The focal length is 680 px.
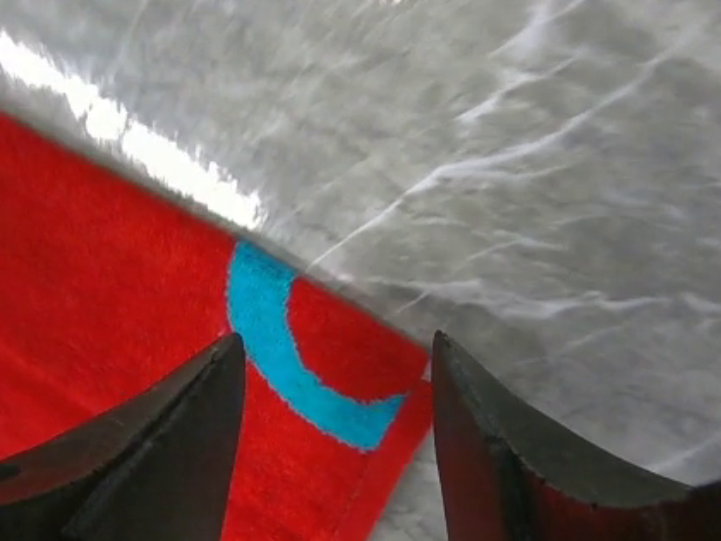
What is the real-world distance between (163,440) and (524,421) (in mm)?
49

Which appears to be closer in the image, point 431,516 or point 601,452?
point 601,452

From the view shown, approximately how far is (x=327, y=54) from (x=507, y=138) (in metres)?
0.052

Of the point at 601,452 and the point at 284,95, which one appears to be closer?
the point at 601,452

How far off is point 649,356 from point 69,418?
17.8 centimetres

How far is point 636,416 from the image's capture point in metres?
0.193

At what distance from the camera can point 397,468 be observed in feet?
0.638

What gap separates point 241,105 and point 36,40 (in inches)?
2.42

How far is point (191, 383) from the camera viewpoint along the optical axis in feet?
0.364

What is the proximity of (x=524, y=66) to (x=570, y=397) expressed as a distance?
93mm

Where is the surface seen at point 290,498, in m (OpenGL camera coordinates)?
(-0.022, -0.071, -0.209)

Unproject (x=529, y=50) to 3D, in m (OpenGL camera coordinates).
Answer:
(0.042, 0.055, -0.169)

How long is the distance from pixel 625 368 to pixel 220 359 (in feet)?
0.392

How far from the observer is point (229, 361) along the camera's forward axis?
0.130 meters

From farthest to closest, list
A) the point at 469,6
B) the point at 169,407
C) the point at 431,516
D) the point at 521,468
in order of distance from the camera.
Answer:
the point at 431,516 → the point at 469,6 → the point at 169,407 → the point at 521,468

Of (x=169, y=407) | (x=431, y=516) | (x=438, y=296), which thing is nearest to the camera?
(x=169, y=407)

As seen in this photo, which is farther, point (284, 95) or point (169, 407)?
point (284, 95)

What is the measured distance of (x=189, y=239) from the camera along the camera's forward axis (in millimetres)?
195

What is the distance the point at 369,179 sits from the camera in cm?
18.5

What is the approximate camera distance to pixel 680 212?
0.573ft

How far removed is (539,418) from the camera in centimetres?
9.7

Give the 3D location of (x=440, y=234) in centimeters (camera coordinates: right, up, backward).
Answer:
(2.2, 1.0, -18.6)

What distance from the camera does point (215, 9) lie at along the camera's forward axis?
178 millimetres
